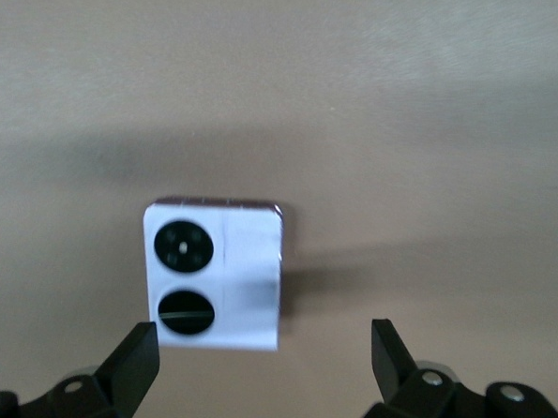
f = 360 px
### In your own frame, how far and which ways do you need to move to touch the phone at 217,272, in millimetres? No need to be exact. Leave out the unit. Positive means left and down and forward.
26, -18, 23

